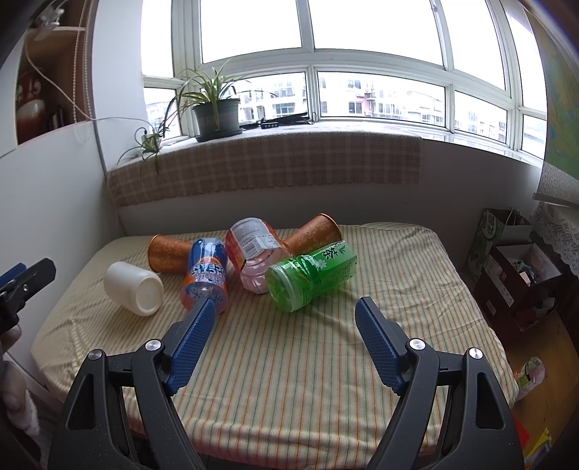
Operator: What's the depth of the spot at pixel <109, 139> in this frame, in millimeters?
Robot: From the lens, the spot at pixel <109, 139> is about 522 millimeters away.
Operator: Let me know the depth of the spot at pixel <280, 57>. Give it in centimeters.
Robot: The distance from the camera to the spot at pixel <280, 57> is 89.9 centimeters.
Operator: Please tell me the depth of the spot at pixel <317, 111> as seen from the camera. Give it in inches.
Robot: The distance from the camera to the spot at pixel <317, 111> is 42.3 inches.
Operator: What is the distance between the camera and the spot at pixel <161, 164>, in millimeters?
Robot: The spot at pixel <161, 164> lies at roughly 521 millimeters from the camera.
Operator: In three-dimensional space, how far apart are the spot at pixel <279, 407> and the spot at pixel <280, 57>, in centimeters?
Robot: A straight line from the spot at pixel <279, 407> to the spot at pixel <280, 57> would be 135.9 centimeters long.
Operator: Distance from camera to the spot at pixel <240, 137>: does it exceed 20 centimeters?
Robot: yep
